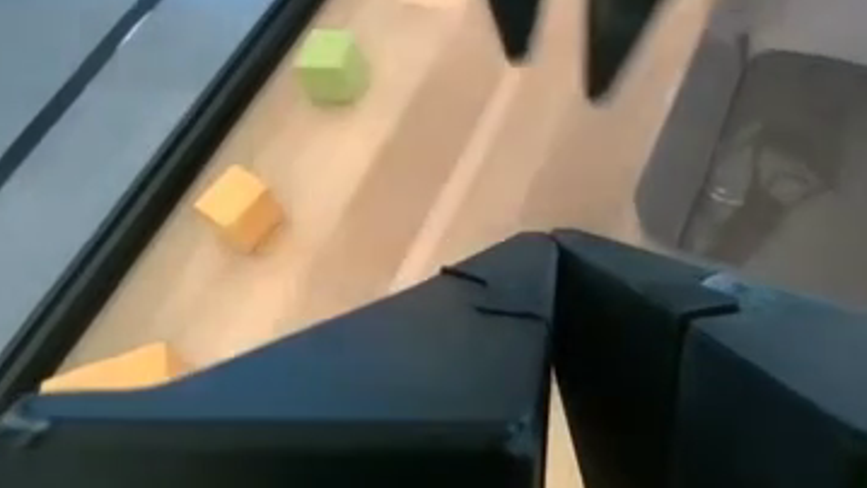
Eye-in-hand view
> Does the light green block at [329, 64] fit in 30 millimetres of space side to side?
No.
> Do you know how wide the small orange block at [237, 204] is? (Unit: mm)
41 millimetres, roughly.
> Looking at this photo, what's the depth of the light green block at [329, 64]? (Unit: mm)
I'd estimate 461 millimetres.
